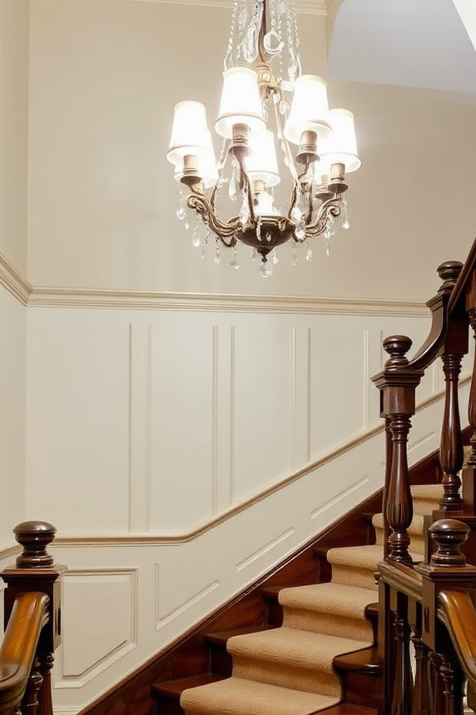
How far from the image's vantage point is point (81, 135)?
4678 millimetres

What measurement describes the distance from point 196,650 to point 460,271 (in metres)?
2.20

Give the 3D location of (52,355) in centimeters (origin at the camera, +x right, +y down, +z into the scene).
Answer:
(-92, -1, 450)

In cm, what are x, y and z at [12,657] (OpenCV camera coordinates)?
(-52, 69, 205)

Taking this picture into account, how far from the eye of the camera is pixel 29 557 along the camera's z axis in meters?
2.57

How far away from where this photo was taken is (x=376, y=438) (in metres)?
4.76

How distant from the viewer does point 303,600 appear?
153 inches

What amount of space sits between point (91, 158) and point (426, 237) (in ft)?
6.09

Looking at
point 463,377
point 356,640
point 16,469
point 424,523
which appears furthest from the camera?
point 463,377

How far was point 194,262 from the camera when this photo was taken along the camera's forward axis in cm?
467

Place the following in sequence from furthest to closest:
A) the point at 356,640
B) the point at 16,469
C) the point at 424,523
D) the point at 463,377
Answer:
the point at 463,377 > the point at 16,469 > the point at 356,640 > the point at 424,523

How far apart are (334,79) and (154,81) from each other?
1007 millimetres

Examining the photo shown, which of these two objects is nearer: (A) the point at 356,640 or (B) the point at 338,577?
(A) the point at 356,640

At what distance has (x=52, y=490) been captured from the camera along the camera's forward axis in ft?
14.5

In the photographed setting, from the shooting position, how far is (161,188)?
471 cm

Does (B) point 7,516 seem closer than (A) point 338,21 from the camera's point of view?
Yes

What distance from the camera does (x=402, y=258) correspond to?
497 cm

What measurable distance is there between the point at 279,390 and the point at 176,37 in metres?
1.91

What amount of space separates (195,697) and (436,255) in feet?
9.01

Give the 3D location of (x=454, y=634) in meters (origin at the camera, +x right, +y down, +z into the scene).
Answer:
(0.54, 0.69, 2.16)

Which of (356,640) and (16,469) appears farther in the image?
(16,469)

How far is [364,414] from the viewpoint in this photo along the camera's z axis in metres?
4.77

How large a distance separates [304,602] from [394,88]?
9.57ft
